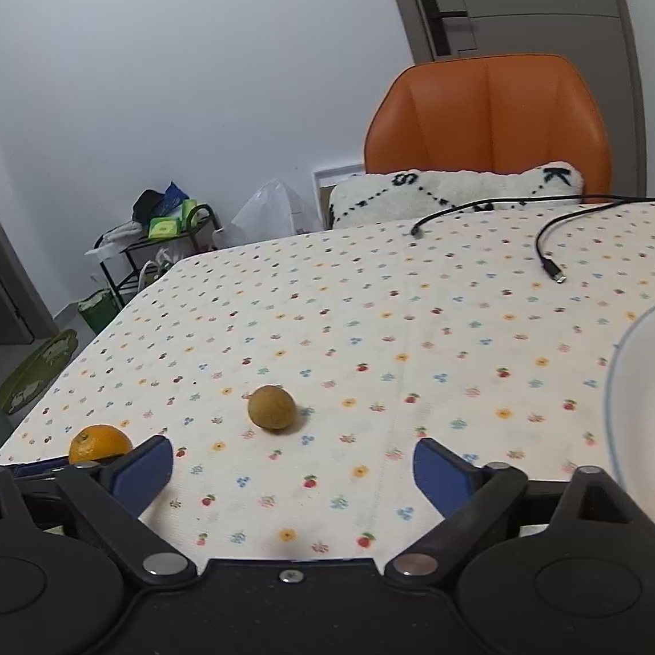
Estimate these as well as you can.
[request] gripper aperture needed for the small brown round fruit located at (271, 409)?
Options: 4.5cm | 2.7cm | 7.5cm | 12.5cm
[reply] 2.7cm
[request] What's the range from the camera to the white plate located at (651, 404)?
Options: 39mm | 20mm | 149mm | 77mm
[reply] 149mm
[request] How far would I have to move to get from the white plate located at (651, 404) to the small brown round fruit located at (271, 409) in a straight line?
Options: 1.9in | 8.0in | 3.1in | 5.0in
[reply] 8.0in
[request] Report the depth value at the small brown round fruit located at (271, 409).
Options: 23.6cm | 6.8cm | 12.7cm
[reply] 23.6cm
